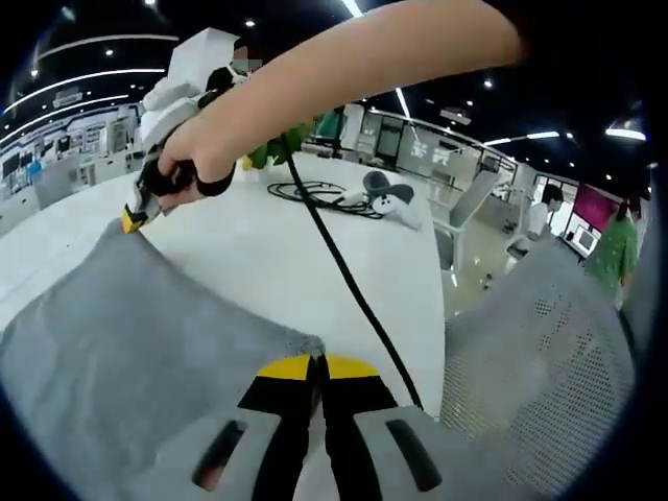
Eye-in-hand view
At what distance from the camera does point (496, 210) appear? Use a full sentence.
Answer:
In this image, the depth of point (496, 210) is roughly 4.321 metres.
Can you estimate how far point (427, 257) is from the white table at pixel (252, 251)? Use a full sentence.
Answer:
The estimated distance from point (427, 257) to the white table at pixel (252, 251) is 0.310 metres.
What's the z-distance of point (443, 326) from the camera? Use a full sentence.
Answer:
Relative to the camera, point (443, 326) sits at a depth of 0.234 metres.
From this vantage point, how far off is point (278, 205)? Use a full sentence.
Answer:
The camera is separated from point (278, 205) by 0.484 metres.
